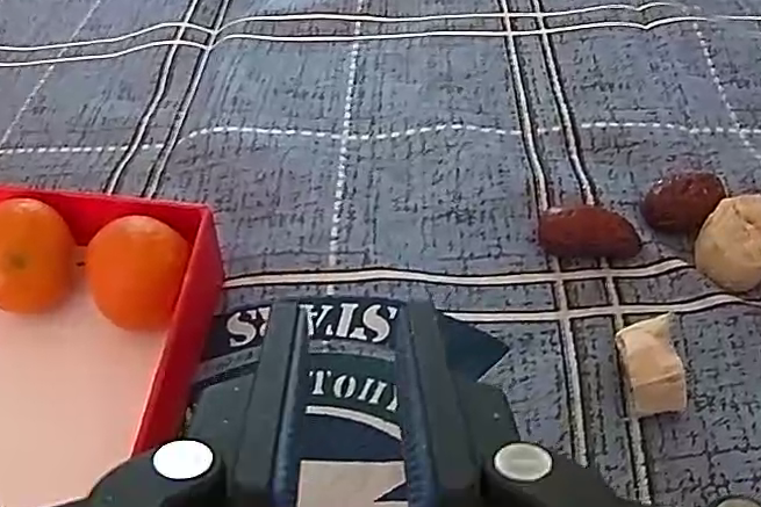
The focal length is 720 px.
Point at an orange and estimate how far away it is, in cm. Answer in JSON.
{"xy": [136, 254], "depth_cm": 18.9}
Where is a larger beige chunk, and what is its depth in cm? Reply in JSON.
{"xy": [737, 244], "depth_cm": 18.9}
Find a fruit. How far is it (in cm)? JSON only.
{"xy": [20, 250], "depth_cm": 19.4}
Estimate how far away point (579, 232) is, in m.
0.205
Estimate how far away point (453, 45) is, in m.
0.309
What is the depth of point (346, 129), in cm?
27.3
